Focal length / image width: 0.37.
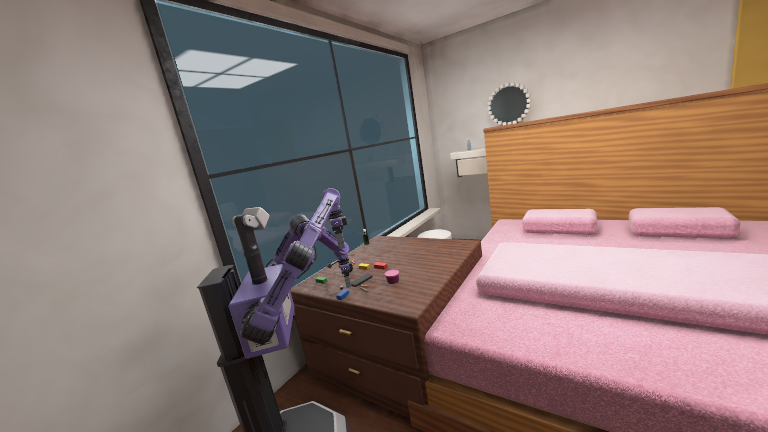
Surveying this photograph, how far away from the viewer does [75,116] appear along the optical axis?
1336mm

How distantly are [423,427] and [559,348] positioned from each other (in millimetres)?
880

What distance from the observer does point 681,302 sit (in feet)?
4.361

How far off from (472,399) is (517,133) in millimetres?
2422

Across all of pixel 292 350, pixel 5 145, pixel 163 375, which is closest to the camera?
pixel 5 145

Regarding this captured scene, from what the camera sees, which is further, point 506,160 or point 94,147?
point 506,160

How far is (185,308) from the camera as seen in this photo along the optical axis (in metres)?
1.696

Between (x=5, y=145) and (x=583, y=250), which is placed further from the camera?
(x=583, y=250)

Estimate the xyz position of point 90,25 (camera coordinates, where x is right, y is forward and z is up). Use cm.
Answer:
(-132.0, 137.6, 85.7)

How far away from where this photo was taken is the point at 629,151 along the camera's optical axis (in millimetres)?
2558

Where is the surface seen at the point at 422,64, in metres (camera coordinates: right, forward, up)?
(0.511, 4.060, 2.010)

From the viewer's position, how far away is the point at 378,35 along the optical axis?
313.5cm

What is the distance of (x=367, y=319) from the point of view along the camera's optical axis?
1.712 meters

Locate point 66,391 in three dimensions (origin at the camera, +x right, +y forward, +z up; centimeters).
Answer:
(-136.2, 131.3, -75.3)

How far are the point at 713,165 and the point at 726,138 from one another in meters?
0.201

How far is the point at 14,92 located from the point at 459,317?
2.181m

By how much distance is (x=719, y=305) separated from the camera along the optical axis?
1267 mm

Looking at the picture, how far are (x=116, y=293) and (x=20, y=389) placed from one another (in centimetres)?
43.3

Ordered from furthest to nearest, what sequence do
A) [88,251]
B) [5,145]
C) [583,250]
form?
[583,250] → [88,251] → [5,145]

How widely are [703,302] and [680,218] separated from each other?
112.9 centimetres

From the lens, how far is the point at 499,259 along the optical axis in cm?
199.2

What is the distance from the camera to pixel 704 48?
8.850ft

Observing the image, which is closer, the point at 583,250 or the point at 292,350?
the point at 583,250
